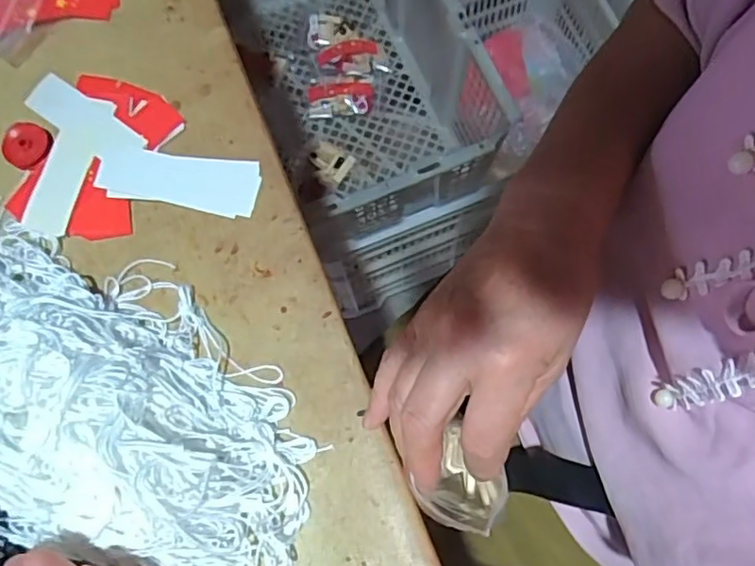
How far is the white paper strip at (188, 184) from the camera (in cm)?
34.8
